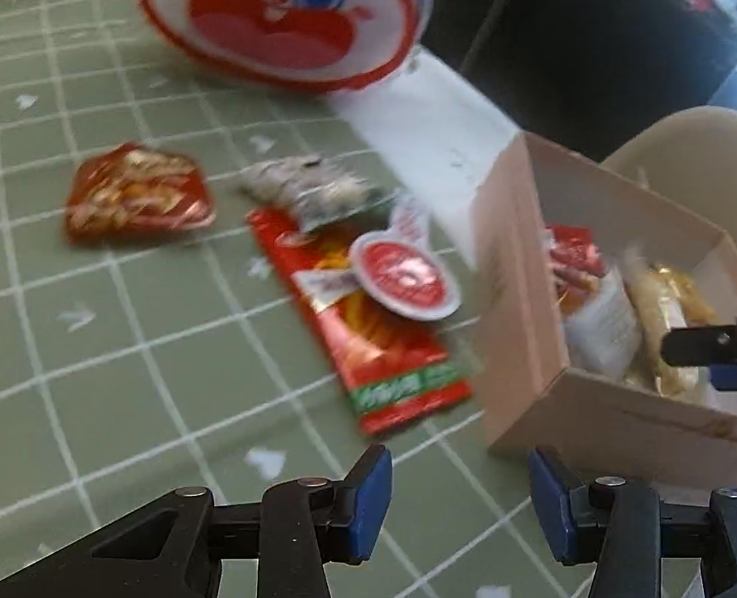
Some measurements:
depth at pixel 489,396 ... 261 millimetres
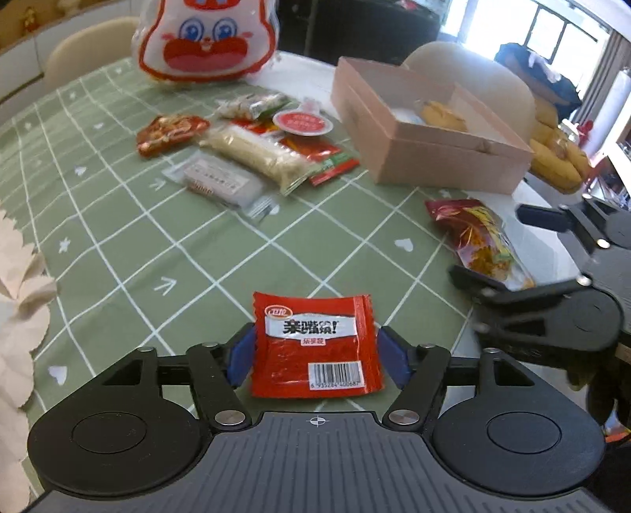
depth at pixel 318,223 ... 222 millimetres
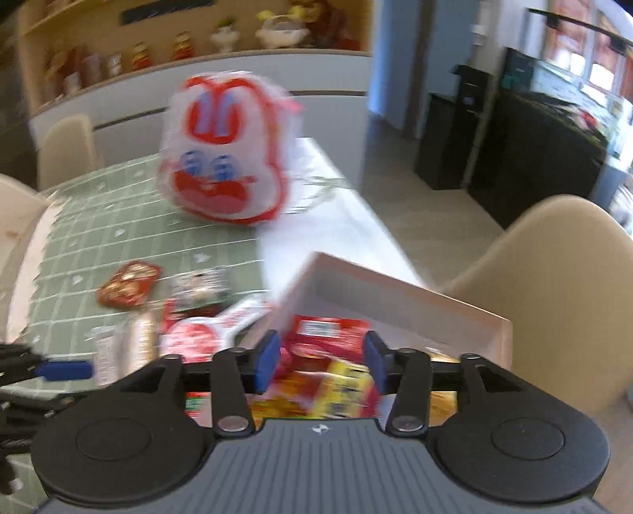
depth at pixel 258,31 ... 989 millimetres
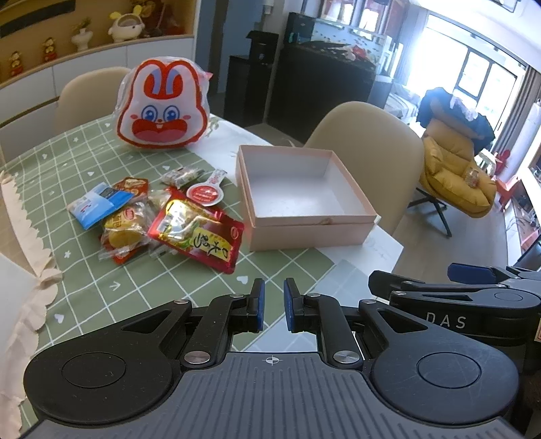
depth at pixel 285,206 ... 450 millimetres
